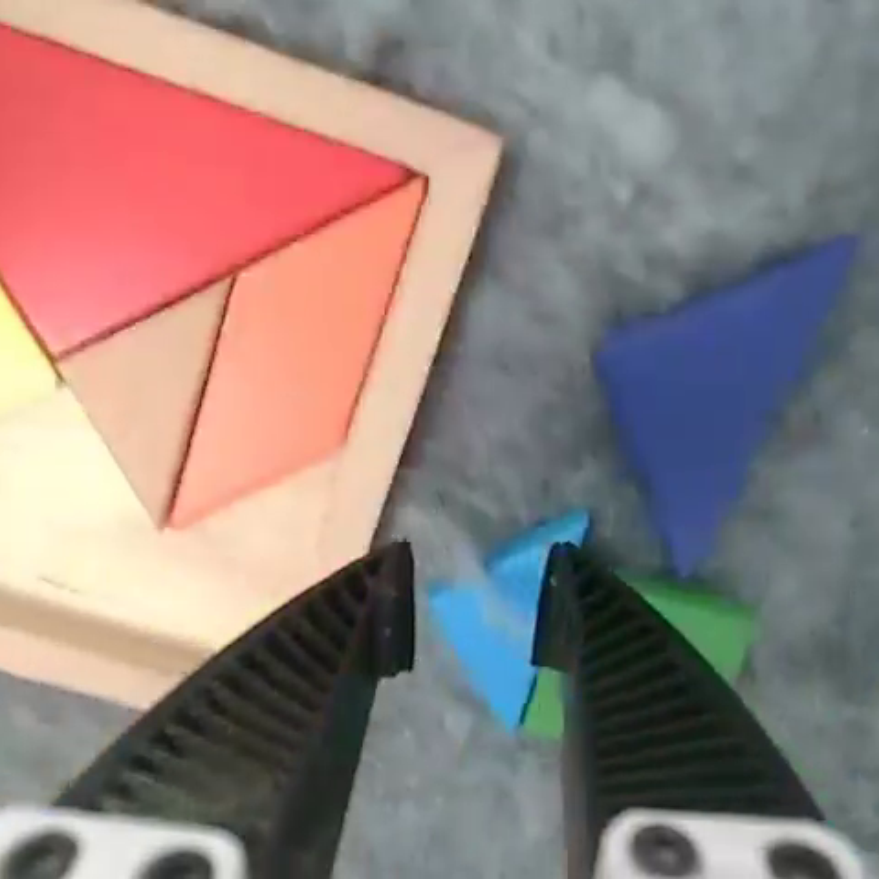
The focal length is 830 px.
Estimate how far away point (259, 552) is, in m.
0.16
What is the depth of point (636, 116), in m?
0.14
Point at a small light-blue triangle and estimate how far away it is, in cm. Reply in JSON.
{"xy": [484, 621], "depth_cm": 15.6}
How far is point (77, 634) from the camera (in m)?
0.16
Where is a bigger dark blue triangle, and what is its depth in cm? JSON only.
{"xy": [696, 379], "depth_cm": 14.3}
